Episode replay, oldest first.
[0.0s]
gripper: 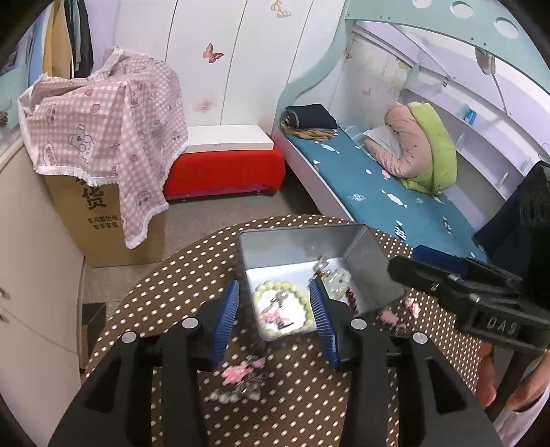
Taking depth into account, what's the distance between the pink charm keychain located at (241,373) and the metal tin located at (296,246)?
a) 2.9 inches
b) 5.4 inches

b) 5.4 inches

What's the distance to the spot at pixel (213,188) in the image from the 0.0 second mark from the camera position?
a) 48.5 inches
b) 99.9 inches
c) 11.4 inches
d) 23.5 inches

a) 48.5 inches

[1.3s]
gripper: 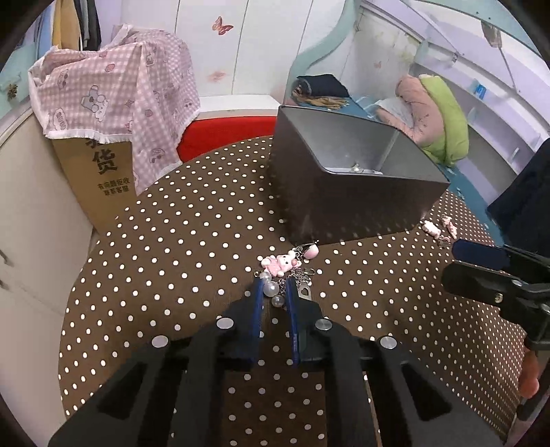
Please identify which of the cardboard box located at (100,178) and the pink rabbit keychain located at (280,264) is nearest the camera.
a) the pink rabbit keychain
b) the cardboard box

a) the pink rabbit keychain

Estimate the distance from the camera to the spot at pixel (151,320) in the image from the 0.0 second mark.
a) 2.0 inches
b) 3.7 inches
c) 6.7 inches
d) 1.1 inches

c) 6.7 inches

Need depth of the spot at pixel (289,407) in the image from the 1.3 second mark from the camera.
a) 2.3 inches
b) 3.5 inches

b) 3.5 inches

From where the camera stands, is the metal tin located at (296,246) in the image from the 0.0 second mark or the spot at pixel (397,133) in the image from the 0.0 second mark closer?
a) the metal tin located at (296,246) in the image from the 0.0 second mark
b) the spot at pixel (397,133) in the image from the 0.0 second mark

a) the metal tin located at (296,246) in the image from the 0.0 second mark

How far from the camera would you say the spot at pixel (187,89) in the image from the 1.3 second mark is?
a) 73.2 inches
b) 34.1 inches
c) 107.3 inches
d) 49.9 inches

b) 34.1 inches

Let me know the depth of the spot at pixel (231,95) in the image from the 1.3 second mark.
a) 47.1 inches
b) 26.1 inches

a) 47.1 inches

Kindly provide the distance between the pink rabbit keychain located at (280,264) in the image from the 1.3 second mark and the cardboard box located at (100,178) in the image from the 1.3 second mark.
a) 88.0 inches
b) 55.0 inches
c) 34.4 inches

c) 34.4 inches

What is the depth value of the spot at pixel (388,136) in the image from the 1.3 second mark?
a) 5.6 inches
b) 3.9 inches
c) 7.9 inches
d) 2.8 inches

c) 7.9 inches

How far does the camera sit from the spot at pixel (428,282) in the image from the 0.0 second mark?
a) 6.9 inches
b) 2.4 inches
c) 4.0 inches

c) 4.0 inches

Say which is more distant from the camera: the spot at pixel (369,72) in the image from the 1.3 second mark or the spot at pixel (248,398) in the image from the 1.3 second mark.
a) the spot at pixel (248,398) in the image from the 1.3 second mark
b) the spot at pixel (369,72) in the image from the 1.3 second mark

b) the spot at pixel (369,72) in the image from the 1.3 second mark

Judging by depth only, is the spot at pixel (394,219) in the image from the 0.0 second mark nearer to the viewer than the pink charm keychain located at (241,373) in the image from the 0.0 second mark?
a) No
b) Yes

a) No

